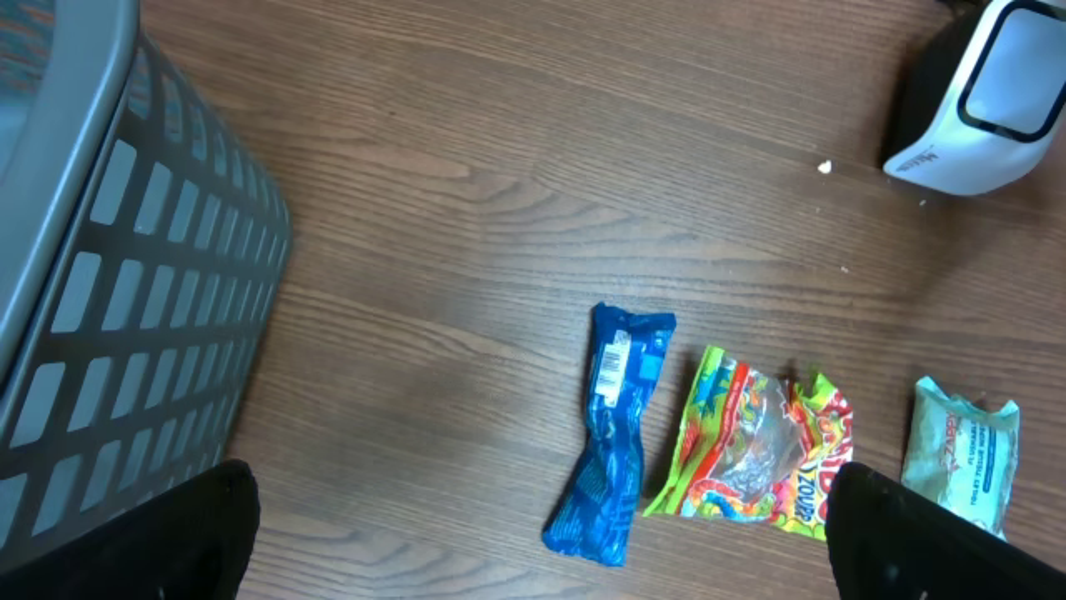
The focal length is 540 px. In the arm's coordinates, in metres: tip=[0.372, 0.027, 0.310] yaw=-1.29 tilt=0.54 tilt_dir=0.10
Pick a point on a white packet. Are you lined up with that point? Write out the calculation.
White packet: pixel (960, 465)
Going straight down, the gripper lands at: (489, 375)
Error right in the picture ≈ 0.345 m
Error up in the picture ≈ -0.064 m
Picture right, in the arm's axes = (cos(yaw), sin(yaw)) = (cos(-1.29), sin(-1.29)) = (0.277, -0.961)
Picture up, in the arm's axes = (-sin(yaw), cos(yaw)) = (0.961, 0.277)
Move = error right × picture right + error up × picture up = 0.345 × (0.277, -0.961) + (-0.064) × (0.961, 0.277) = (0.034, -0.349) m
Goal = tip + move = (0.372, 0.027) + (0.034, -0.349) = (0.406, -0.322) m
Length of the move = √(0.034² + (-0.349)²) = 0.351 m
Lined up (within 0.02 m)? 0.351 ≥ 0.02, so no
